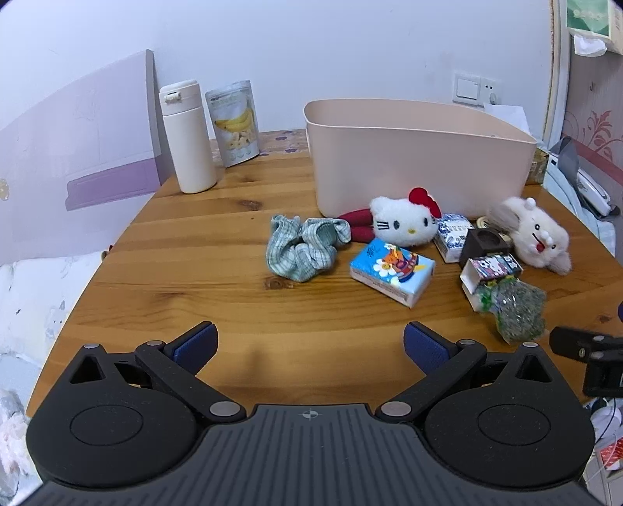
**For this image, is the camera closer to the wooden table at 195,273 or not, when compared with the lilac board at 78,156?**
yep

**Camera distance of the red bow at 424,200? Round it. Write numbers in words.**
twenty-seven centimetres

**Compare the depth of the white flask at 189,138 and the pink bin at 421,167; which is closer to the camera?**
the pink bin

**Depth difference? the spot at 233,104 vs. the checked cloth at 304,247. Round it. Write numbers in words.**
twenty-one centimetres

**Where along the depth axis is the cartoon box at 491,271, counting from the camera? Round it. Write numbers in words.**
twenty centimetres

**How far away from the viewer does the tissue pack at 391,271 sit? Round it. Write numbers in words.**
twenty-four centimetres

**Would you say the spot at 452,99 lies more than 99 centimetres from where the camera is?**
nope

